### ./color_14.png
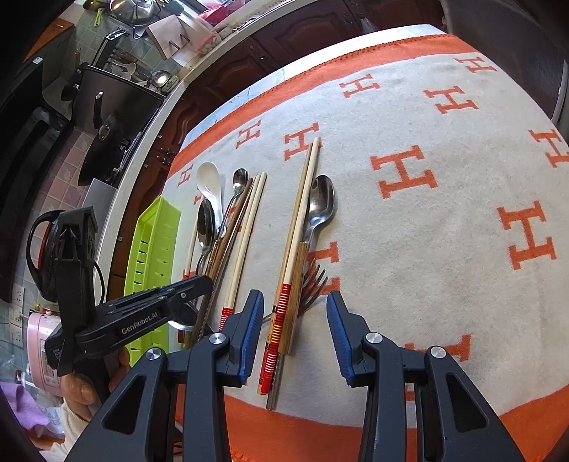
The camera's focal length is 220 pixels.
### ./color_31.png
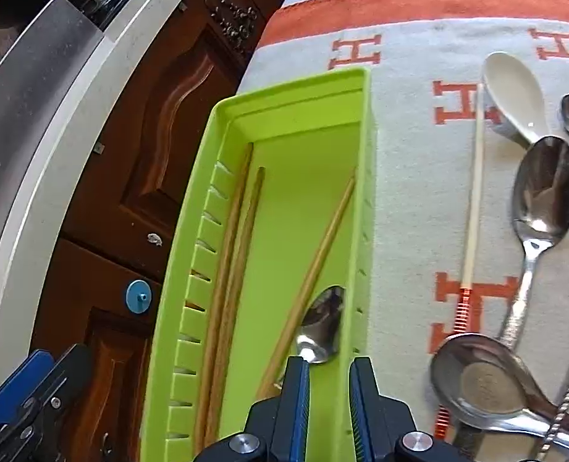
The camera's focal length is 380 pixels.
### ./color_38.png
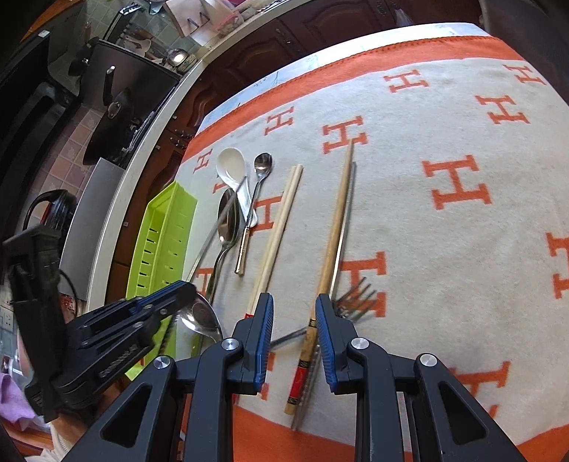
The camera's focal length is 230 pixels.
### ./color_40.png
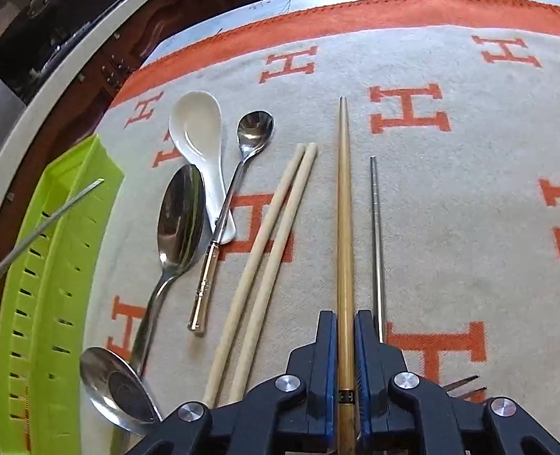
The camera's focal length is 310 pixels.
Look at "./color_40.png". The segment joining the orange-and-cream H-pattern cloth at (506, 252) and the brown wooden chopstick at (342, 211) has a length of 0.081 m.
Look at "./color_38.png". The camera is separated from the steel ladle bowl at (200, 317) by 0.221 m.
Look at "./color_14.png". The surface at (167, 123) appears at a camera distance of 0.592 m.
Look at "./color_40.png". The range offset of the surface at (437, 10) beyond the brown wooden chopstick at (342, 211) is 0.062 m.
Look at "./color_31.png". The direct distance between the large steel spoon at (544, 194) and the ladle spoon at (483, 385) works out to 0.106 m.
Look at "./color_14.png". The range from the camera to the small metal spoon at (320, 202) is 0.177 m.
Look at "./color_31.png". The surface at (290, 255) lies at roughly 0.241 m from the camera.
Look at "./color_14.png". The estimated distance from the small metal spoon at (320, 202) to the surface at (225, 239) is 0.119 m.
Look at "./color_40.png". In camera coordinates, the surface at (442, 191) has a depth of 0.137 m.
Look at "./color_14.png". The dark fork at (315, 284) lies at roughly 0.165 m from the camera.
